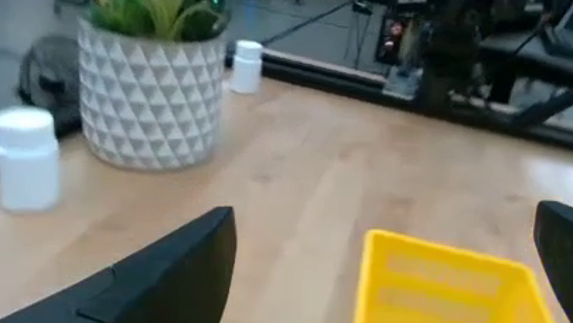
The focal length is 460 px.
camera range gap the surface at <382, 156> over the surface at <89, 149> ... 8.2cm
camera range gap the surface at <447, 177> over the surface at <444, 258> ... 22.7cm
camera range gap the surface at <427, 152> over the surface at <234, 247> ... 47.8cm
sensor-to-surface at <194, 160> distance ... 46.9cm
measured distance the surface at <382, 156> to the surface at <234, 247> ... 46.4cm
direct distance the surface at <447, 177>–the surface at <444, 258> ... 24.7cm
